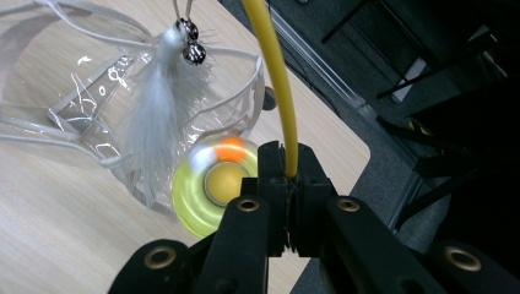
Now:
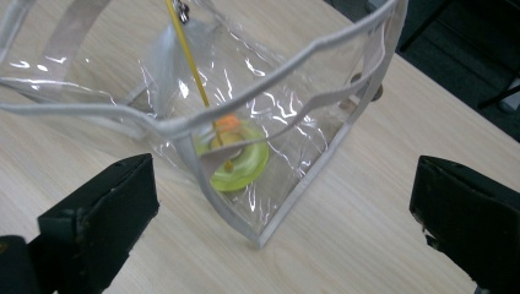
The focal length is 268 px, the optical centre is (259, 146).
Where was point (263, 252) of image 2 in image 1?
[179, 225]
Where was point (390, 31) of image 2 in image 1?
[255, 91]
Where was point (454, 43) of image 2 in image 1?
[365, 40]
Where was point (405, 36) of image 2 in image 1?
[326, 29]
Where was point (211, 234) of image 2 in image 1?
[139, 213]
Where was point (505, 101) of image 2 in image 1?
[395, 94]
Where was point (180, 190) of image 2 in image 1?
[114, 181]
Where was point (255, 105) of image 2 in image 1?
hidden
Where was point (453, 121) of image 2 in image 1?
[325, 127]
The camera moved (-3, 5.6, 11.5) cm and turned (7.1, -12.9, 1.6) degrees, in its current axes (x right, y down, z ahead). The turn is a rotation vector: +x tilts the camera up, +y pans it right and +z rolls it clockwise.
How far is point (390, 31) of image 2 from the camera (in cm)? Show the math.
Match in image 1: (255, 91)
Lens distortion: small
Without the rotation = (255, 91) rotated by (-7.1, 12.9, -1.6) degrees = (315, 124)
Shift in y = 124 - 31 = 93 px
Pixels from centre = 124 - 146 = -22 px
Depth = (focal length * move down - pixels from centre * move ahead) / shift = (268 * 5.6 - (-22) * 11.5) / 93 = (1500.8 - (-253)) / 93 = 1753.8 / 93 = 18.9 cm
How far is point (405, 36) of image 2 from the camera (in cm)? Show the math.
Match in image 1: (326, 29)
Lens distortion: small
Without the rotation = (326, 29) rotated by (-7.1, 12.9, -1.6) degrees = (387, 56)
Shift in y = 56 - 36 = 20 px
Pixels from centre = 56 - 146 = -90 px
Depth = (focal length * move down - pixels from centre * move ahead) / shift = (268 * 5.6 - (-90) * 11.5) / 20 = (1500.8 - (-1035)) / 20 = 2535.8 / 20 = 126.8 cm
